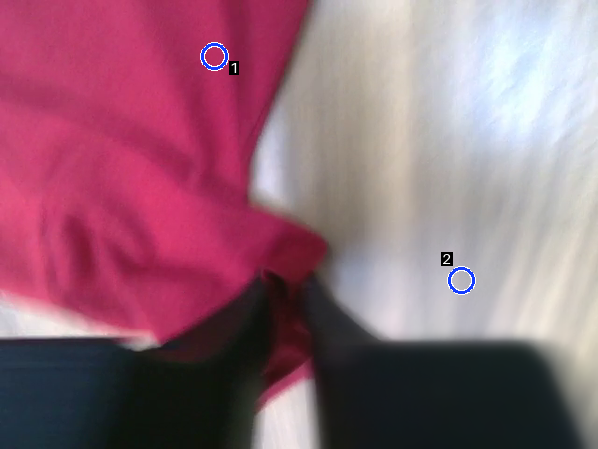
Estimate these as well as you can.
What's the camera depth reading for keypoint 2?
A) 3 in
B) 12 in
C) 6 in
C
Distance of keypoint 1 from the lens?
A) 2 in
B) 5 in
B
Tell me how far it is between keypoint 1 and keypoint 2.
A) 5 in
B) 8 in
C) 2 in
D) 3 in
A
